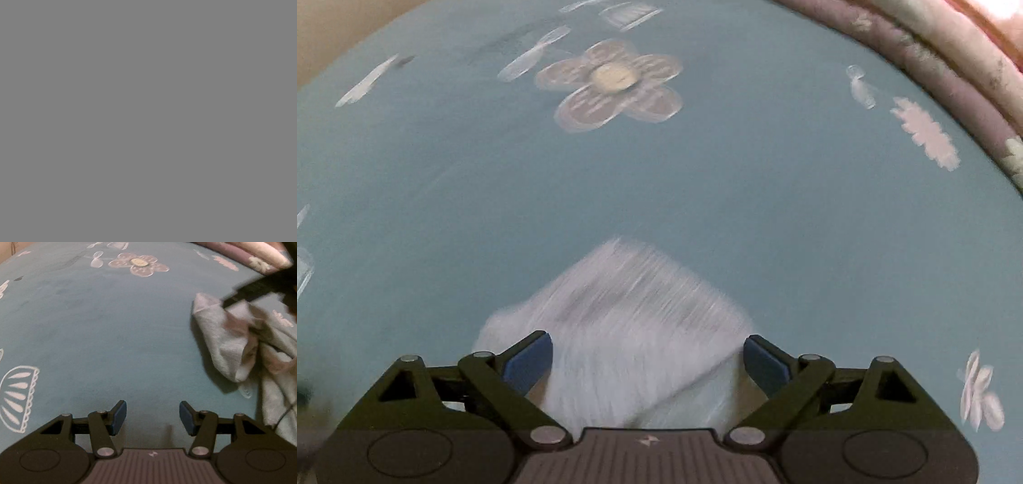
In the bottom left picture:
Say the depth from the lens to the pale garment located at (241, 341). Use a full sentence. The pale garment located at (241, 341) sits 21.5 centimetres from the camera.
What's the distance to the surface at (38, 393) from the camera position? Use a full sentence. The surface at (38, 393) is at a depth of 18.0 centimetres.
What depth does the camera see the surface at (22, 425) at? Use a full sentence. The photo places the surface at (22, 425) at a depth of 15.2 centimetres.
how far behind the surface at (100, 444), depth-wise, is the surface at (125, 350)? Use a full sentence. The distance from the camera to the surface at (125, 350) exceeds that to the surface at (100, 444) by 17.0 centimetres.
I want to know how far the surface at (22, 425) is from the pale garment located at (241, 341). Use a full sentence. The surface at (22, 425) and the pale garment located at (241, 341) sit about 33.7 centimetres from each other.
